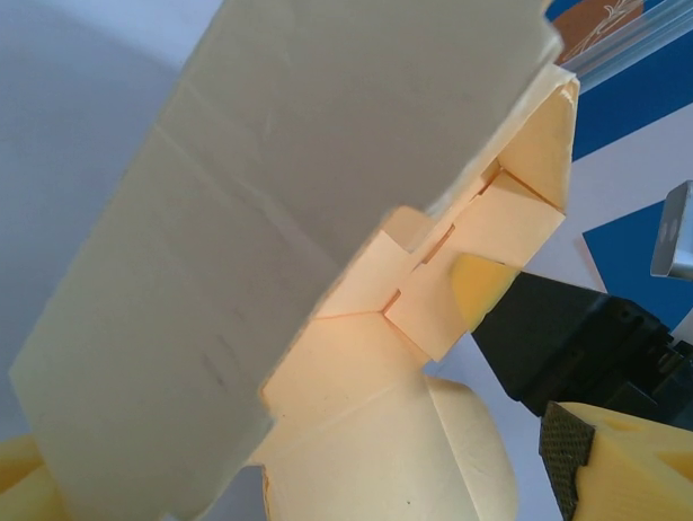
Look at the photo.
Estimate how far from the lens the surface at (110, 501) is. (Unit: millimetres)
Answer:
64 millimetres.
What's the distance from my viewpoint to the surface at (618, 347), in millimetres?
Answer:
178 millimetres.
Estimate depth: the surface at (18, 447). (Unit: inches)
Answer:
2.9 inches.
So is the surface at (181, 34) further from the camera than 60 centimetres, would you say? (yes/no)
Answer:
No.
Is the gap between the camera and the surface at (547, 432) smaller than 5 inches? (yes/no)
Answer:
Yes.
